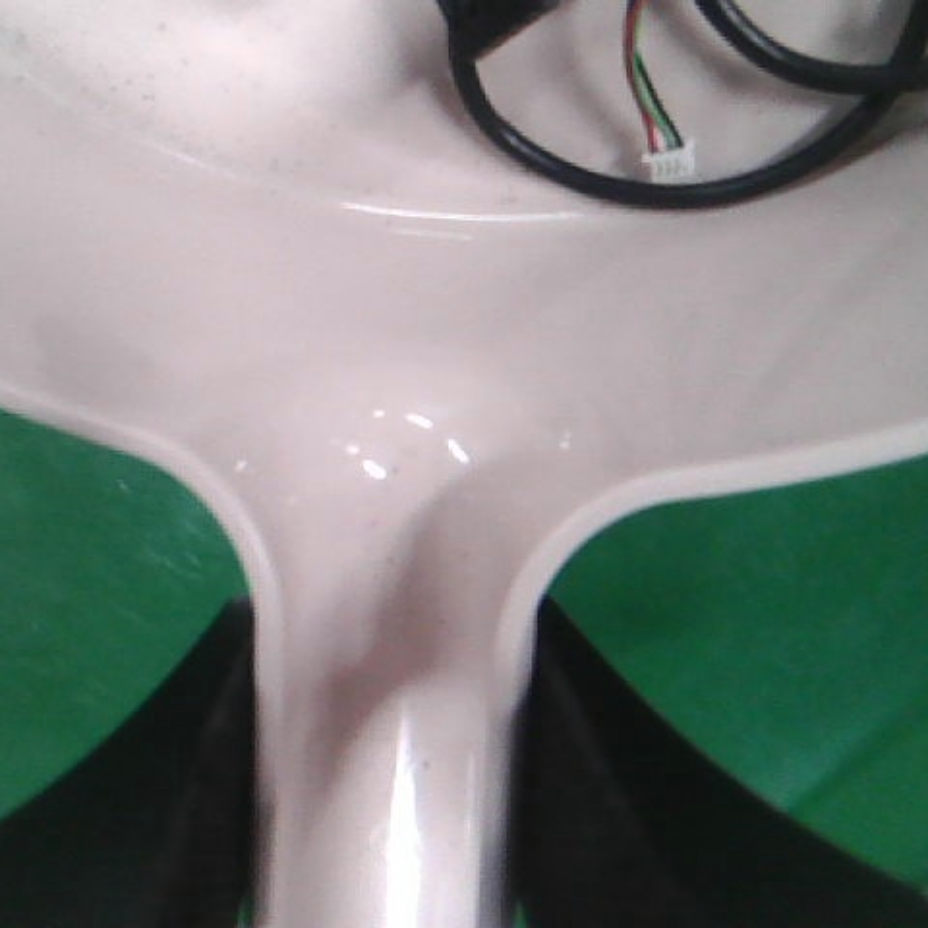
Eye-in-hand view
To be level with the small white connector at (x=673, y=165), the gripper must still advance 4.8 cm.
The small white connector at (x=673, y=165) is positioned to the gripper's right.
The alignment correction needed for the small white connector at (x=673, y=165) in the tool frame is 4.3 cm to the right and 5.5 cm up.
